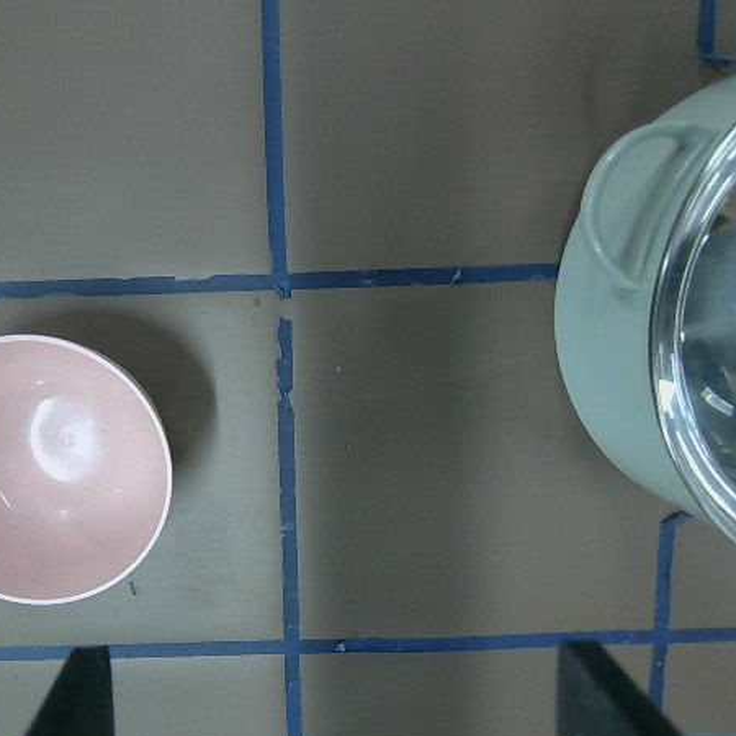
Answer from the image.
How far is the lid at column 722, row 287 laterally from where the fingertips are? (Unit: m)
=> Right by 0.226m
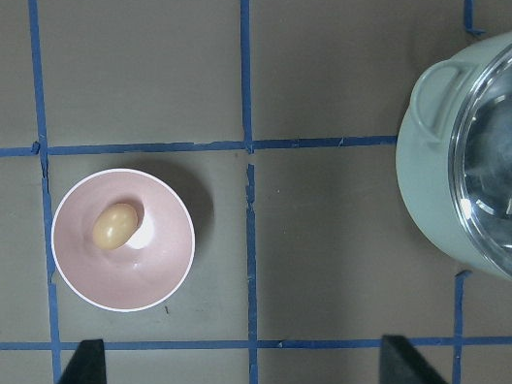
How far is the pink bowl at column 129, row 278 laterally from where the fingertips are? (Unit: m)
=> Left by 0.100m
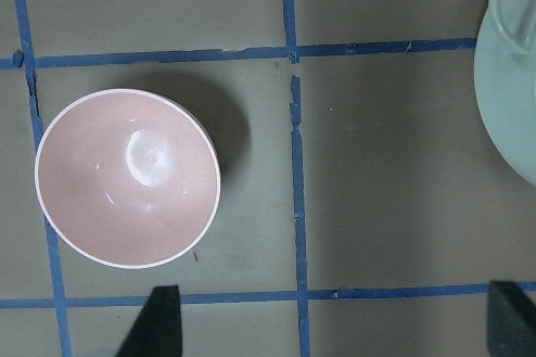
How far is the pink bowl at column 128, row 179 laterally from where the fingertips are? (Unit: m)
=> Left by 0.164m
